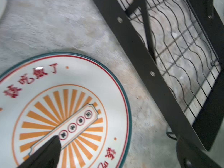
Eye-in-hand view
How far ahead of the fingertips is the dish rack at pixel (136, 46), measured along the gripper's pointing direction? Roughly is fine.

130 millimetres

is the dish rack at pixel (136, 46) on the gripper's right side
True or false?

true

